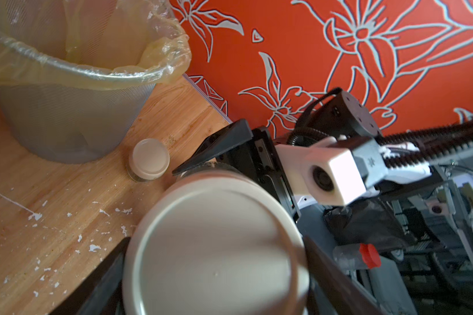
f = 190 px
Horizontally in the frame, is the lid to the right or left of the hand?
Left.
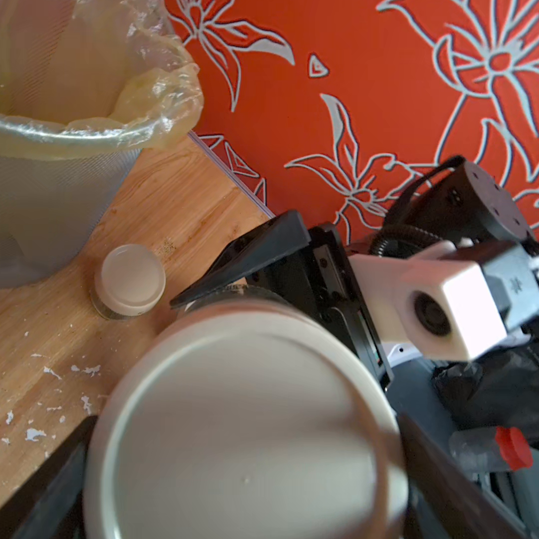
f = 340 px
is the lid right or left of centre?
Left.
